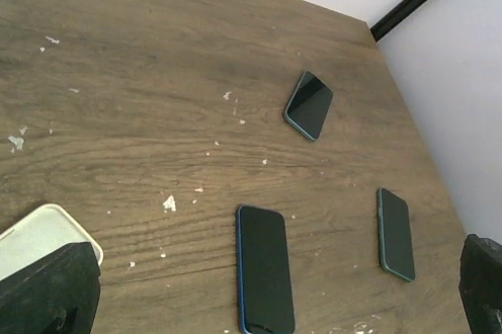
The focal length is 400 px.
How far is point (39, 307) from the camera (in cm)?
7.2
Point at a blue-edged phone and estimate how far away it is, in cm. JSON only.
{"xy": [266, 312], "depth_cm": 43.5}
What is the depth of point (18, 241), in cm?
33.9
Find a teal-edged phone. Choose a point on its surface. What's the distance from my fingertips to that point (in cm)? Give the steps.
Where the fingertips would meet: at (278, 263), depth ≈ 9.5 cm
Teal-edged phone: at (395, 232), depth ≈ 64.6 cm
Forward = object depth - fingertip depth = 64.6 - 9.5 = 55.1 cm
Right of the fingertips ≈ 19.4 cm
Down from the fingertips ≈ 15.1 cm
Straight-line distance = sqrt(forward^2 + right^2 + down^2) = sqrt(55.1^2 + 19.4^2 + 15.1^2) = 60.3 cm
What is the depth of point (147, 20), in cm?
56.8
